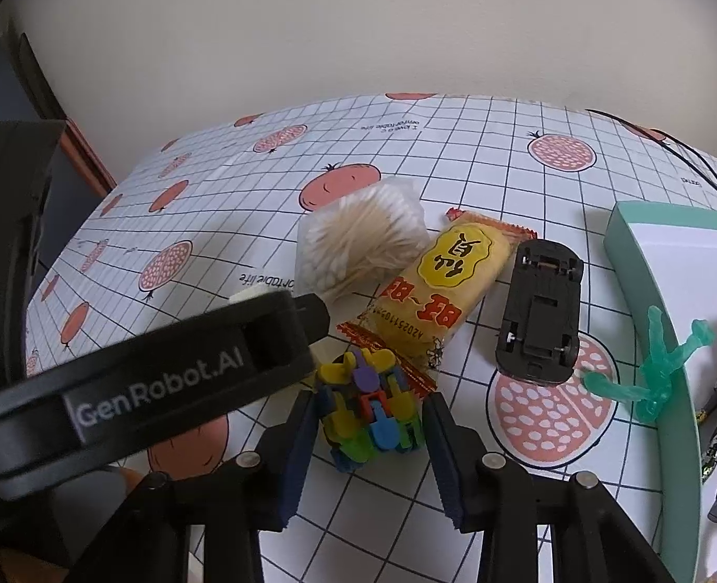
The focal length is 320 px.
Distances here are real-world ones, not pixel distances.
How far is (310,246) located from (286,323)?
0.417 feet

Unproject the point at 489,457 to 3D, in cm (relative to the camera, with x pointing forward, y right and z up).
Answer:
(7.3, 3.6, -4.4)

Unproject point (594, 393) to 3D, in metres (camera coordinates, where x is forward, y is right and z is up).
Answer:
(0.109, 0.105, -0.043)

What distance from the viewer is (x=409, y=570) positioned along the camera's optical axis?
91 millimetres

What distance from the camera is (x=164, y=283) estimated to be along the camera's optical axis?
0.25 m

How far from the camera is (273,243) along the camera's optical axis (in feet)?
0.77

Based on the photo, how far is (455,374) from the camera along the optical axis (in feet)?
0.46

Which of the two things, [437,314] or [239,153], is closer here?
[437,314]

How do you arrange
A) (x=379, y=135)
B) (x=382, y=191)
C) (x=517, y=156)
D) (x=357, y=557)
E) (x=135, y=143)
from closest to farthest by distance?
1. (x=357, y=557)
2. (x=382, y=191)
3. (x=517, y=156)
4. (x=379, y=135)
5. (x=135, y=143)

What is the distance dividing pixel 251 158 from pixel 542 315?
1.203ft

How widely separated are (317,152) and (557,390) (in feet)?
0.98

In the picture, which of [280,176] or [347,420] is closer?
[347,420]

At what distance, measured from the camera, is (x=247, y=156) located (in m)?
0.37

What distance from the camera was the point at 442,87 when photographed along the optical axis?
35.8cm

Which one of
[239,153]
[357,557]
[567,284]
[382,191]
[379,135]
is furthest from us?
[239,153]

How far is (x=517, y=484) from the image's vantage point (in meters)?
0.06

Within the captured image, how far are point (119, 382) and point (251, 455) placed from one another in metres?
0.04

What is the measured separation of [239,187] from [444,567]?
1.169 feet

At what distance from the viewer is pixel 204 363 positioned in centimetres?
5.7

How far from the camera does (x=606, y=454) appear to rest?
3.68 inches

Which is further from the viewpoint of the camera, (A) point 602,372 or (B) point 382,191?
(B) point 382,191

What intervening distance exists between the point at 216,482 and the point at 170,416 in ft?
0.10

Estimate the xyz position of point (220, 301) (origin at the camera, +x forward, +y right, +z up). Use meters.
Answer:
(0.214, -0.098, -0.006)
